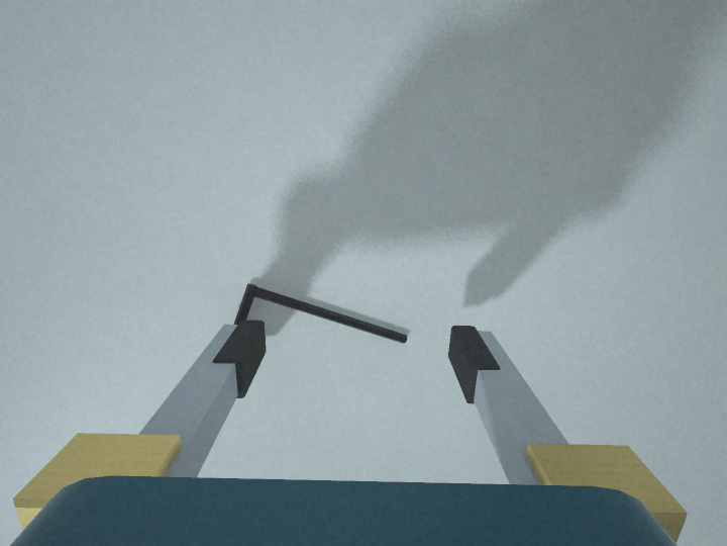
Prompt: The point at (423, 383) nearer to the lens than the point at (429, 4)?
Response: No.

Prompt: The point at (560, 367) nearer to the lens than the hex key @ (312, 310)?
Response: No.

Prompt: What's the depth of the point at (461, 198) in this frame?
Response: 16.3 centimetres.

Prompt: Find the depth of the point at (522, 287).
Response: 17.6 centimetres.

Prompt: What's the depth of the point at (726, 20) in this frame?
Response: 17.1 centimetres.

